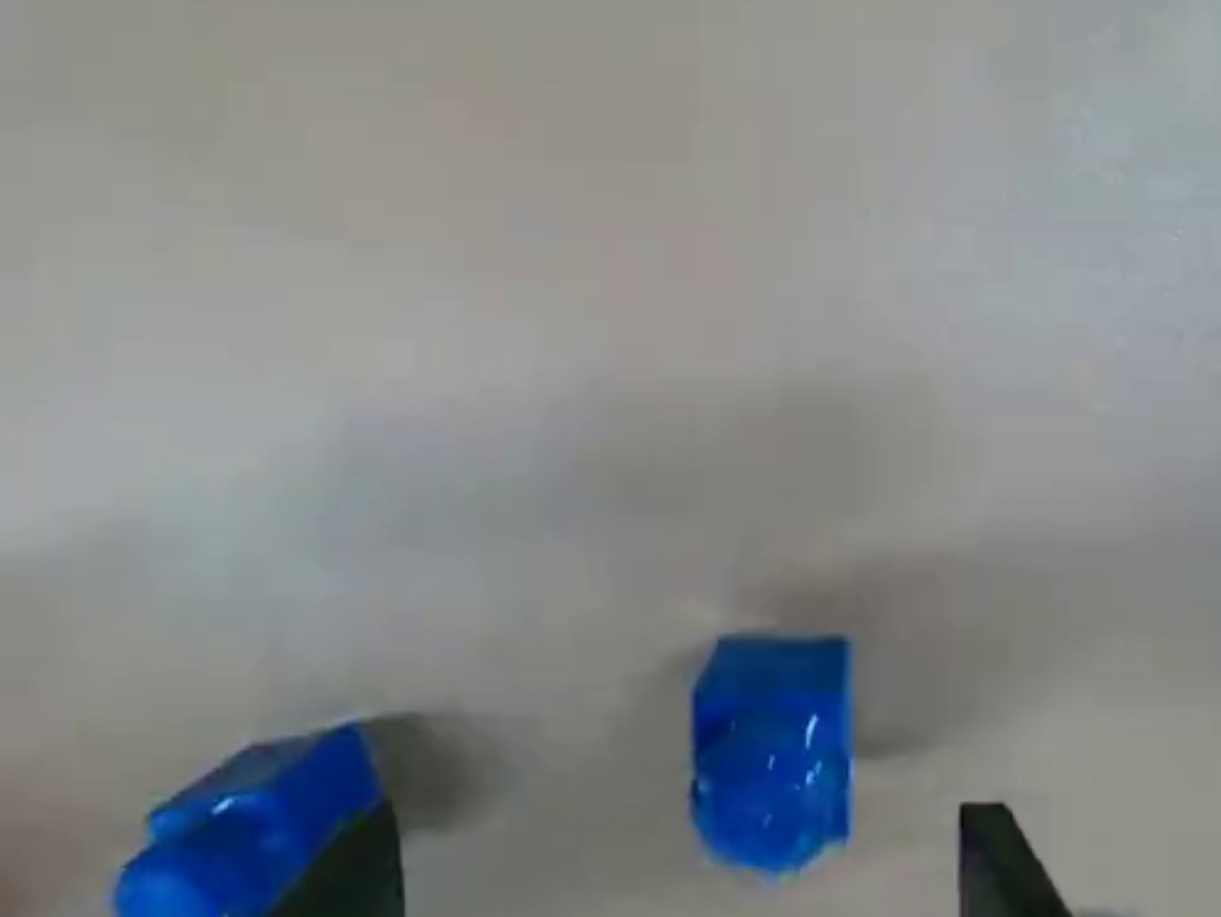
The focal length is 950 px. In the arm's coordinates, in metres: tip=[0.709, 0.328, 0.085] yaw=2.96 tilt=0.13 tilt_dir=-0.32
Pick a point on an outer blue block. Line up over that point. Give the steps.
Outer blue block: pixel (771, 749)
Where the gripper would land: (715, 751)
Error right in the image ≈ 0.011 m
Error up in the image ≈ 0.001 m
Image right, in the arm's axes = (cos(yaw), sin(yaw)) = (cos(2.96), sin(2.96)) = (-0.984, 0.181)
Image up, in the arm's axes = (-sin(yaw), cos(yaw)) = (-0.181, -0.984)
Move = error right × image right + error up × image up = 0.011 × (-0.984, 0.181) + 0.001 × (-0.181, -0.984) = (-0.011, 0.001) m
Target = tip + move = (0.709, 0.328) + (-0.011, 0.001) = (0.698, 0.329) m
Distance to move = √((-0.011)² + 0.001²) = 0.011 m
Lined up already (within 0.02 m)? 0.011 < 0.02, so yes
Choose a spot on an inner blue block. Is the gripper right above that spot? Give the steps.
Inner blue block: pixel (248, 832)
Where the gripper would land: (715, 751)
Error right in the image ≈ -0.101 m
Error up in the image ≈ -0.025 m
Image right, in the arm's axes = (cos(yaw), sin(yaw)) = (cos(2.96), sin(2.96)) = (-0.984, 0.181)
Image up, in the arm's axes = (-sin(yaw), cos(yaw)) = (-0.181, -0.984)
Move = error right × image right + error up × image up = -0.101 × (-0.984, 0.181) + (-0.025) × (-0.181, -0.984) = (0.104, 0.006) m
Target = tip + move = (0.709, 0.328) + (0.104, 0.006) = (0.813, 0.334) m
Distance to move = √(0.104² + 0.006²) = 0.104 m
Lined up (within 0.02 m)? 0.104 ≥ 0.02, so no
